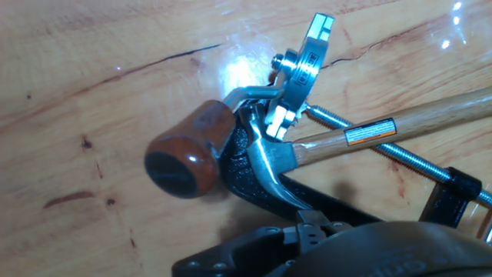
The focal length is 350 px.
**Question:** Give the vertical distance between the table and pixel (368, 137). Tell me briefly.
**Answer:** Pixel (368, 137) is 4 centimeters above the table.

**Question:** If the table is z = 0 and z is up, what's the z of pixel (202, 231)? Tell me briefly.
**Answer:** Measured up from the table, pixel (202, 231) is at 0 centimeters.

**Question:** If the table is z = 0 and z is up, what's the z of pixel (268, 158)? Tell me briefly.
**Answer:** Relative to the table, the height of pixel (268, 158) is 4 centimeters.

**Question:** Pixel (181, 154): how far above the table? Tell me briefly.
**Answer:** Measured up from the table, pixel (181, 154) is at 23 centimeters.

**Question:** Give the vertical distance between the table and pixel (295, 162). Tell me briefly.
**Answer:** Measured up from the table, pixel (295, 162) is at 4 centimeters.

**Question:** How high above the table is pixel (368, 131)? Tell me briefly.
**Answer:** Pixel (368, 131) is 4 centimeters above the table.

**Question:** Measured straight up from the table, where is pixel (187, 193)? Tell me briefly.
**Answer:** Measured up from the table, pixel (187, 193) is at 22 centimeters.

